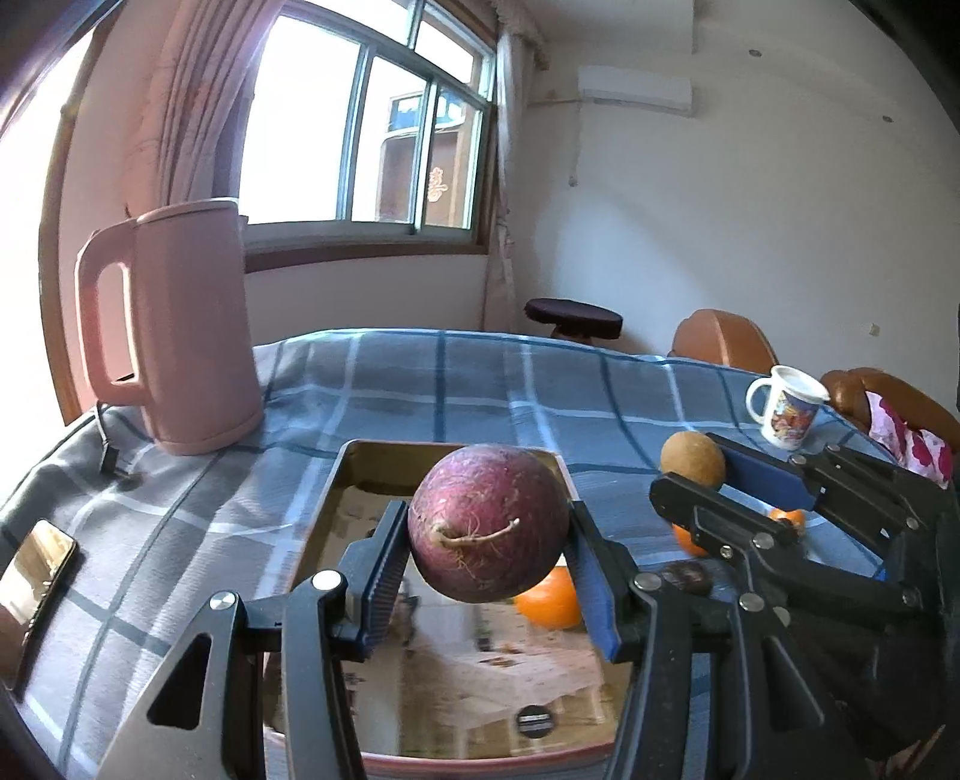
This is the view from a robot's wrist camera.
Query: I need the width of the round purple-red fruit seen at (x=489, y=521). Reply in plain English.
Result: I'd estimate 0.045 metres.
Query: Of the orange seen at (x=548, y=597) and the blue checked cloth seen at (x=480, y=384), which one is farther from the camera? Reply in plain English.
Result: I'd go with the blue checked cloth.
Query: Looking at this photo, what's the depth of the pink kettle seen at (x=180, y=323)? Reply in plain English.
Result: 0.229 metres, roughly.
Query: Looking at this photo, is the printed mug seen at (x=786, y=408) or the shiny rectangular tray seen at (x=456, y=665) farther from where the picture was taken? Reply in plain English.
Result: My answer is the printed mug.
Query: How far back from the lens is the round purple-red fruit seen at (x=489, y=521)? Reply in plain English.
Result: The camera is 0.089 metres from the round purple-red fruit seen at (x=489, y=521).
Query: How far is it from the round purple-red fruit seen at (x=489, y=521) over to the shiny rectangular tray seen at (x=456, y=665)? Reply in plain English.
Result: I get 0.116 metres.
